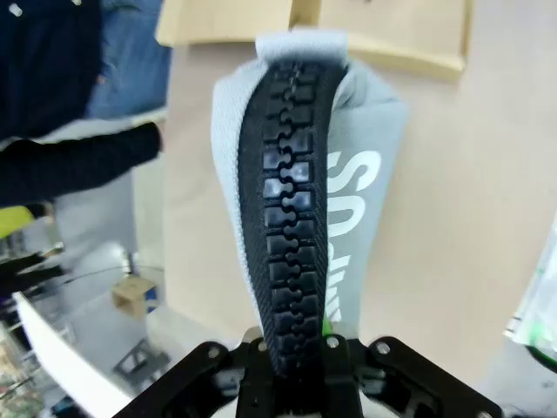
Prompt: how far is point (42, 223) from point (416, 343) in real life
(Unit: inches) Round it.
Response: 121 in

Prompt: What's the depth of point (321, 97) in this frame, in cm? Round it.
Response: 8 cm from the camera.

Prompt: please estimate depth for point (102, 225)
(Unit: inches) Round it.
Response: Approximately 79 in.

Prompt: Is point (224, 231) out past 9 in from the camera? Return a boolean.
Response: true

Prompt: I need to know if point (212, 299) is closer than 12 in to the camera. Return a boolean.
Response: false

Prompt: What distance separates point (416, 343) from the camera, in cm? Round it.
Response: Looks like 42 cm.

